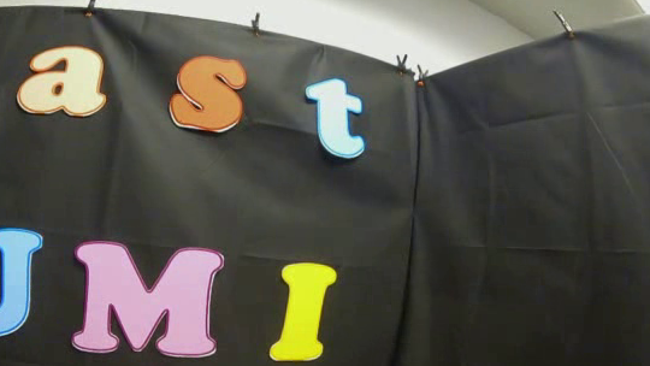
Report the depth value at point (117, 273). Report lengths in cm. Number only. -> 76
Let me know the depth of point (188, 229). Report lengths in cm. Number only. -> 87
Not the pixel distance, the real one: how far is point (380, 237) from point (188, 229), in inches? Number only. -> 22
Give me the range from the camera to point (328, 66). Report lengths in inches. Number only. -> 47
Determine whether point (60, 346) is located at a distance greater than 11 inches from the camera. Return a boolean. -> true
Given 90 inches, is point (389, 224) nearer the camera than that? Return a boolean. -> true
